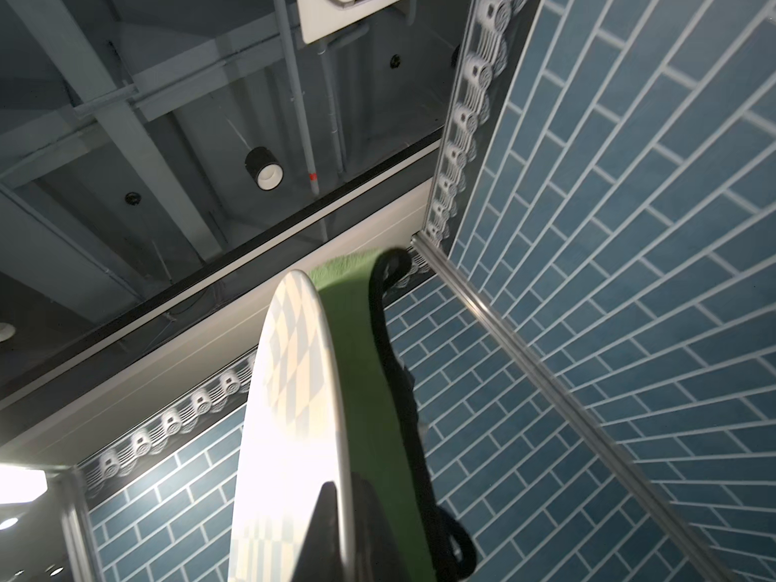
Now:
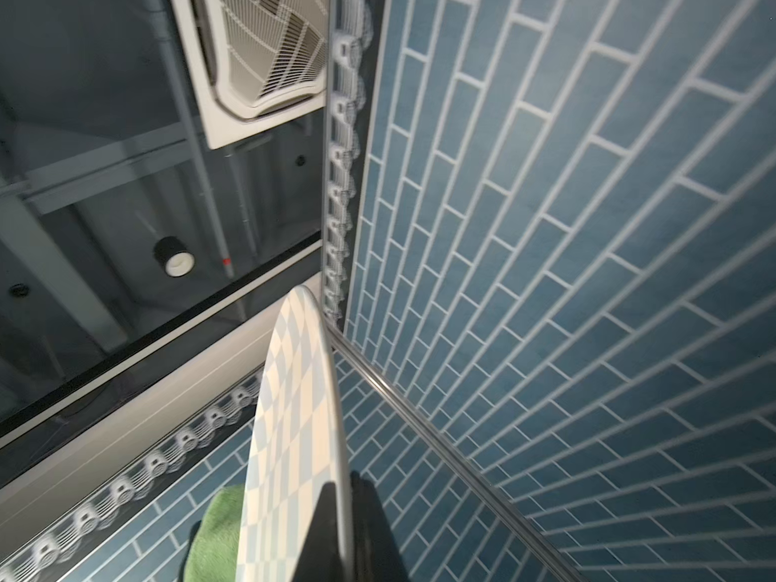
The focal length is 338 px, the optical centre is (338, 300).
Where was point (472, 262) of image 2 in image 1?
[682, 159]
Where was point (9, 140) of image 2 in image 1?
[116, 42]
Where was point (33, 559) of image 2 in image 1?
[161, 425]
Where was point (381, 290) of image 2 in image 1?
[513, 203]
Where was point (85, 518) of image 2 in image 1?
[199, 400]
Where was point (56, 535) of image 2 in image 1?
[177, 409]
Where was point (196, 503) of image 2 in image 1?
hidden
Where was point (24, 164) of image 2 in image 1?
[130, 67]
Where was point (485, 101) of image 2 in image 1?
out of view
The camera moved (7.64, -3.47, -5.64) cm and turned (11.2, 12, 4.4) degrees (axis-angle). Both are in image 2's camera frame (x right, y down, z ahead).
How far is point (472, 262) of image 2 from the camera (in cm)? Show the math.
Same point in image 1: (682, 159)
Lens distortion: small, but non-square pixels can throw off triangulation
Depth ≈ 52.9 cm
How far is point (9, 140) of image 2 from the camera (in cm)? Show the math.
Same point in image 1: (116, 42)
Lens distortion: small, but non-square pixels can throw off triangulation
Depth ≈ 152.2 cm
